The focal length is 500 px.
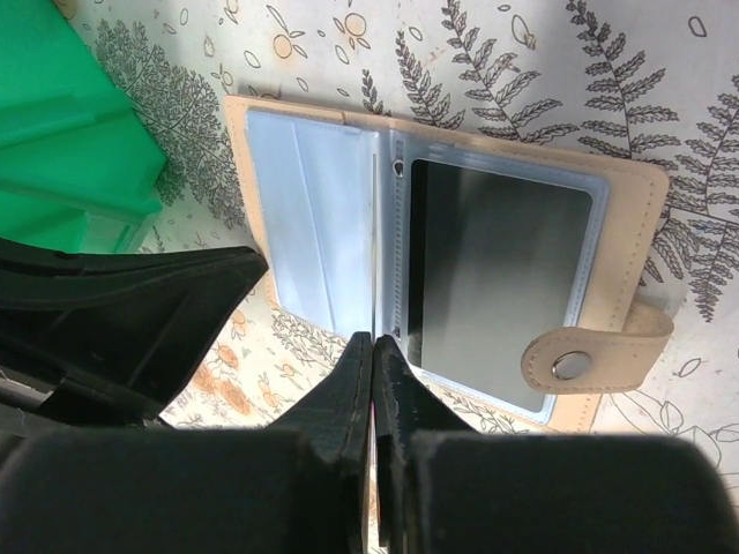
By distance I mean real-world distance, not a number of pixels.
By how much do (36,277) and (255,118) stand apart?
0.327 ft

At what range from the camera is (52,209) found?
304 mm

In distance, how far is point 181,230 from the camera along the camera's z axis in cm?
27.8

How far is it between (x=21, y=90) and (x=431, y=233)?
0.611 ft

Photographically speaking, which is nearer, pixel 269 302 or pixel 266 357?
pixel 269 302

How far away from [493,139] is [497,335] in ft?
0.22

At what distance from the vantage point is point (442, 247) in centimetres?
17.2

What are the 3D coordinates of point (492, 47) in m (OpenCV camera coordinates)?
(0.033, -0.062, 0.135)

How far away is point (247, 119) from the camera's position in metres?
0.20

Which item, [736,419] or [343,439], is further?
[736,419]

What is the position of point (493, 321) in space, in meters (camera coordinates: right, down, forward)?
(0.043, 0.016, 0.174)

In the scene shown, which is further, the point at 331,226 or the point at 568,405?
the point at 331,226

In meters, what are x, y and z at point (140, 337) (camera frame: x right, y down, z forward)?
(-0.095, 0.025, 0.208)

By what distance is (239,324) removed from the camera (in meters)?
0.29

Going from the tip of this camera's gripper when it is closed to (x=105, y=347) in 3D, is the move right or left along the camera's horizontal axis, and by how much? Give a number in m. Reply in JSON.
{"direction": "left", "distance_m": 0.106}

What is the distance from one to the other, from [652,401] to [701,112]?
8.8 centimetres

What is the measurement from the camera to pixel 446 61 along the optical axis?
145mm

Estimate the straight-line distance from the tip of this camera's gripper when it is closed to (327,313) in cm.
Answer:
8.0

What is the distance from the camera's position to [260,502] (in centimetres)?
3.0

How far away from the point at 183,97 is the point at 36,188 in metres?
0.07

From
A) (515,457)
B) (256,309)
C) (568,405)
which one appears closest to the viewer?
(515,457)

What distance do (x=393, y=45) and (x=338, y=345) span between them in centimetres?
13.8

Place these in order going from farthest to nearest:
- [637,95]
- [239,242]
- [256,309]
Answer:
[256,309]
[239,242]
[637,95]

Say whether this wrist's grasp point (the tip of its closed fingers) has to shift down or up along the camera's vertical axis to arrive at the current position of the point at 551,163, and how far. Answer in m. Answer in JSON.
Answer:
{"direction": "up", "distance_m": 0.052}

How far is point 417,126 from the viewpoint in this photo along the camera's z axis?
0.16 metres

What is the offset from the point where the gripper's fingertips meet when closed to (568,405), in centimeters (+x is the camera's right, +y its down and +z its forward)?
(6.8, 2.5, 2.4)

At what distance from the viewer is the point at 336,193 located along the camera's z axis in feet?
0.62
